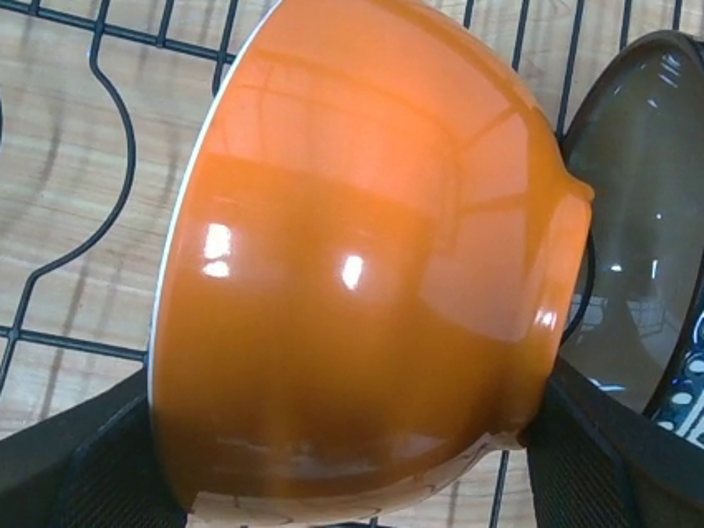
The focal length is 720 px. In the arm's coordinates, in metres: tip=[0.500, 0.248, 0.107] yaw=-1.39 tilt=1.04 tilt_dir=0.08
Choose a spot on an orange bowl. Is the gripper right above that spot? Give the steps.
Orange bowl: at (361, 239)
Where the gripper would land: (364, 360)
Offset right in the picture ≈ -0.008 m
Offset up in the picture ≈ 0.013 m
Picture right, in the arm's axes = (cos(yaw), sin(yaw)) = (cos(-1.39), sin(-1.39)) = (0.180, -0.984)
Picture up, in the arm's axes = (-sin(yaw), cos(yaw)) = (0.984, 0.180)
Move = offset right · picture right + offset up · picture up = -0.008 · (0.180, -0.984) + 0.013 · (0.984, 0.180) = (0.011, 0.010) m
Goal = tip + move = (0.500, 0.248) + (0.011, 0.010) = (0.511, 0.258) m
Distance to move = √(0.011² + 0.010²) = 0.015 m
Lined up (within 0.02 m)? 0.015 < 0.02, so yes
